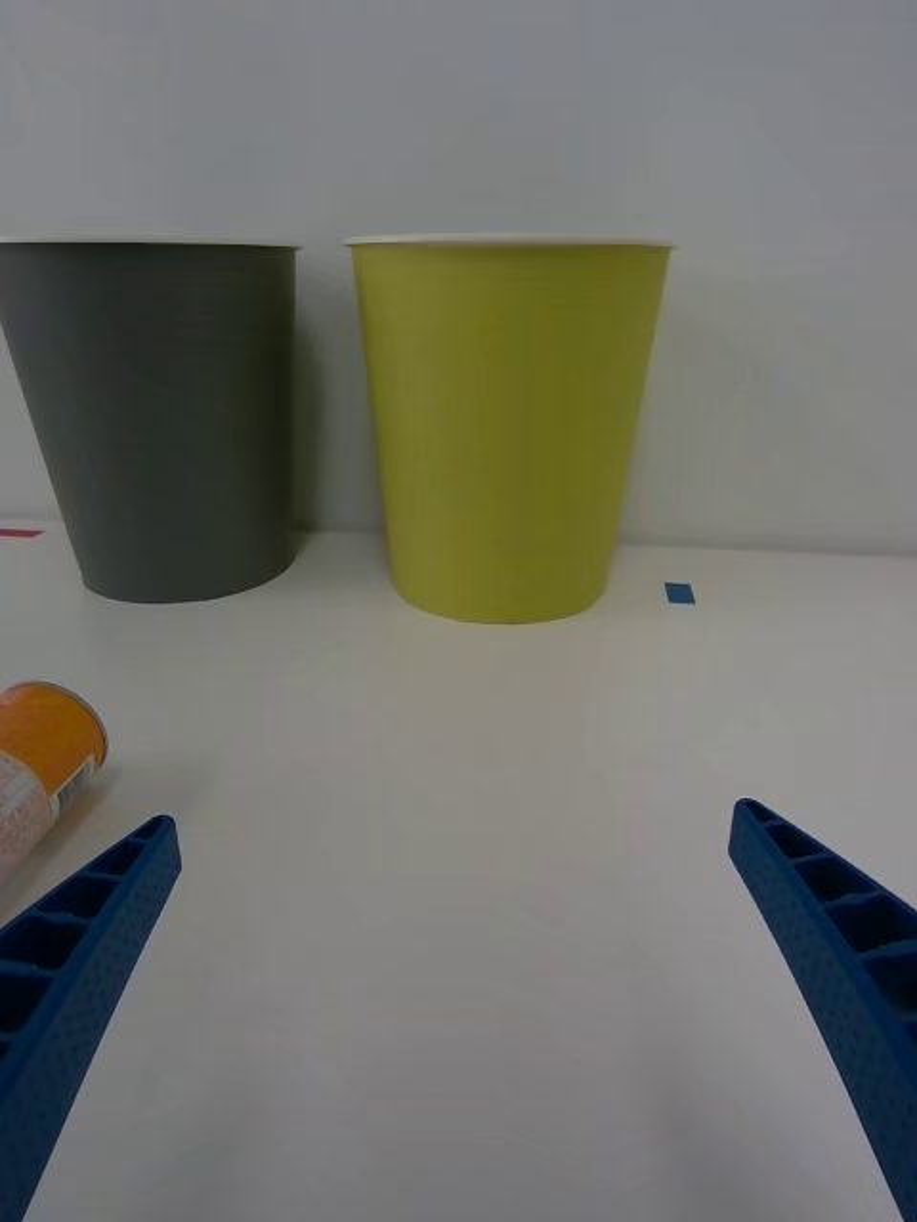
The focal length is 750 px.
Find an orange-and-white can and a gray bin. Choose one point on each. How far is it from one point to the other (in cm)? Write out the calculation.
Orange-and-white can: pixel (48, 749), depth ≈ 29.0 cm
Gray bin: pixel (161, 413), depth ≈ 46.4 cm
Gap in the image plane ≈ 17.9 cm
Depth gap = 46.4 - 29.0 = 17.4 cm
Straight-line distance = √(gap in the image plane² + depth gap²) = √(17.9² + 17.4²) = 25.0 cm
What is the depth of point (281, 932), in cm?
26.2
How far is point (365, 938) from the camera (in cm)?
26.0
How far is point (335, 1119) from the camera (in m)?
0.204
